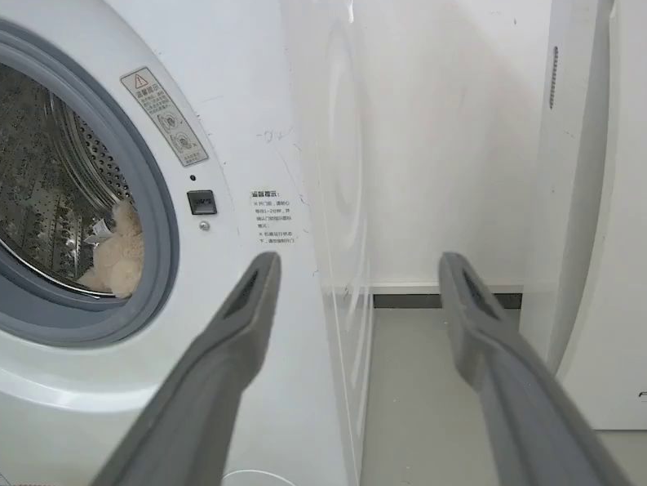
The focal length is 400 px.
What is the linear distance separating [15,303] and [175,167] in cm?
31.7

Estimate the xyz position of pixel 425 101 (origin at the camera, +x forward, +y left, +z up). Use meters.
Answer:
(0.764, -0.197, 0.273)

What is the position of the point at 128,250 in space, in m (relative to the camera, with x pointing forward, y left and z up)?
(0.561, 0.262, -0.010)

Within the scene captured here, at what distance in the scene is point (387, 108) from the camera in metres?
0.784

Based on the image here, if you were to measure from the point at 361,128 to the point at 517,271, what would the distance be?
0.467 meters

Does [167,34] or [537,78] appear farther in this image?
[537,78]

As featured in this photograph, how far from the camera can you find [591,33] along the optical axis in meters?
0.391

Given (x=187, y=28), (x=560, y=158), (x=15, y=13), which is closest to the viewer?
(x=187, y=28)

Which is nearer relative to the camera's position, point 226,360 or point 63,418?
point 226,360

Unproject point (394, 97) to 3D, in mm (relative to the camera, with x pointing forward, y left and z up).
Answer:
(773, -138, 283)

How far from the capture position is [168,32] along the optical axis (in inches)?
11.10

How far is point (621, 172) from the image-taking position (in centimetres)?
40.7

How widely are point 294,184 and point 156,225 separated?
0.484 ft

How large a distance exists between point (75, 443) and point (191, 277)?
325 mm

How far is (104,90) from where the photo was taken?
33.3 cm

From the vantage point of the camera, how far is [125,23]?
0.300 metres

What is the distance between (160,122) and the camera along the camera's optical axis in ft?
1.094

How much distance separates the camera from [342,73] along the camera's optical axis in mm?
538

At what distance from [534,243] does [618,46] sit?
1.110 ft

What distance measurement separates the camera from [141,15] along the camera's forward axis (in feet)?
0.920

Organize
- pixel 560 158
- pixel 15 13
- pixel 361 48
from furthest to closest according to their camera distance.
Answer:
pixel 361 48, pixel 560 158, pixel 15 13

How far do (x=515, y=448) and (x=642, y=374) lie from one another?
0.633 meters
